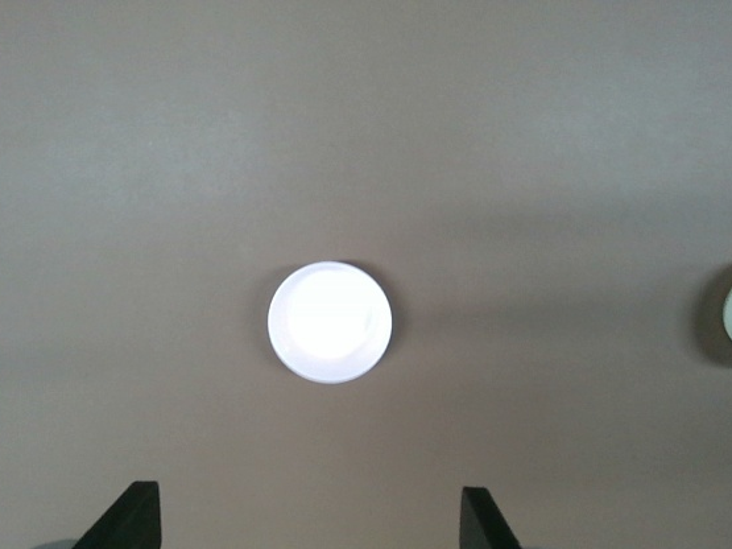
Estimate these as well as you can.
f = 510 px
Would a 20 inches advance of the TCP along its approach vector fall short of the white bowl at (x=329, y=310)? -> No
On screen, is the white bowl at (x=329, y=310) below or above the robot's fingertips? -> Above
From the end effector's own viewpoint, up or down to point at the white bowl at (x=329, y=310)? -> Up
